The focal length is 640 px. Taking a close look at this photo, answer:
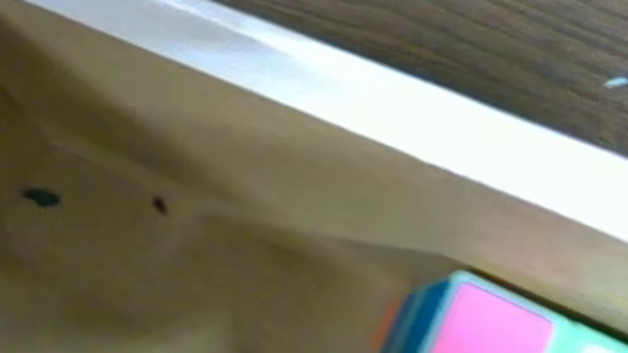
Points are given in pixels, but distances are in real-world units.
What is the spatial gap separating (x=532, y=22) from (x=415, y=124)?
0.124m

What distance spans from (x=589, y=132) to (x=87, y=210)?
132mm

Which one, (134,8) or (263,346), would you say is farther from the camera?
(263,346)

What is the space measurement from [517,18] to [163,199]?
0.351 ft

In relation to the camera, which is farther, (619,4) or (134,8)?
(619,4)

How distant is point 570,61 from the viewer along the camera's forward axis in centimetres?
18.5

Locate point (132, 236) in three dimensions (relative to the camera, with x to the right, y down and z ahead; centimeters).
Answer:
(-4.8, 1.6, 16.2)

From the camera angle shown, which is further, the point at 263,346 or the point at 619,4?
the point at 619,4

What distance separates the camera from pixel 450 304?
0.117 metres

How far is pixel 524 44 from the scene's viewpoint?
7.31 inches

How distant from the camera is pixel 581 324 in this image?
120mm

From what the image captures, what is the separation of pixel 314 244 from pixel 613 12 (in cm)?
10.4

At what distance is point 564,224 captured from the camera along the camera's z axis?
3.20 inches

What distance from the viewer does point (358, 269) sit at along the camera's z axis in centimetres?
16.1

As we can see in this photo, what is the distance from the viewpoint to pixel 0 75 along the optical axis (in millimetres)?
123

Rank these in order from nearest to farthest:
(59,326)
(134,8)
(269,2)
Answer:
(134,8)
(59,326)
(269,2)

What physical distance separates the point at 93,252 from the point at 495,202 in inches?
4.44

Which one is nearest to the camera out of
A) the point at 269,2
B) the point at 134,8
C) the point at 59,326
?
the point at 134,8

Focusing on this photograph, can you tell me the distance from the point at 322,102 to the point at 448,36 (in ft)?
0.377

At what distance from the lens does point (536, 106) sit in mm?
180

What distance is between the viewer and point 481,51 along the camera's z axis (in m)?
0.184

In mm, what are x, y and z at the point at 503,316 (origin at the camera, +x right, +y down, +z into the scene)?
(32, 24, 117)

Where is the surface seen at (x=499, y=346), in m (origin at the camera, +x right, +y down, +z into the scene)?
(0.031, 0.030, 0.117)
